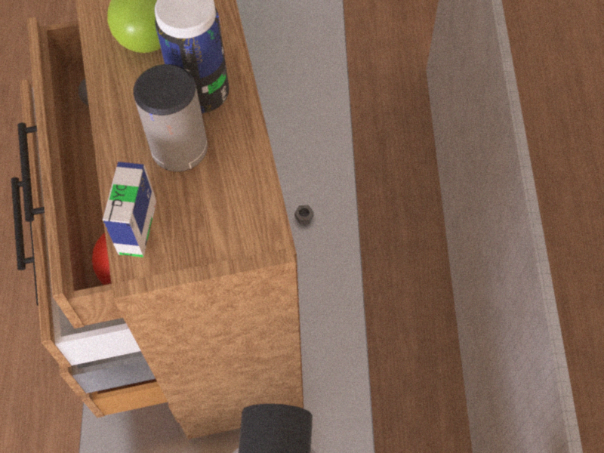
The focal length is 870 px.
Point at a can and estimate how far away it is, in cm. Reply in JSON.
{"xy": [171, 116], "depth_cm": 91.0}
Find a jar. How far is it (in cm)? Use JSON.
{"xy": [195, 46], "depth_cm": 93.3}
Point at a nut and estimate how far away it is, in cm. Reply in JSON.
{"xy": [305, 219], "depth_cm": 166.1}
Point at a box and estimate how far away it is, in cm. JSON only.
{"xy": [130, 209], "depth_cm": 89.4}
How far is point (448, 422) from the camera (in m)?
2.146
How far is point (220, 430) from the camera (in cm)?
148.3
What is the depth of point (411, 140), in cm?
252.8
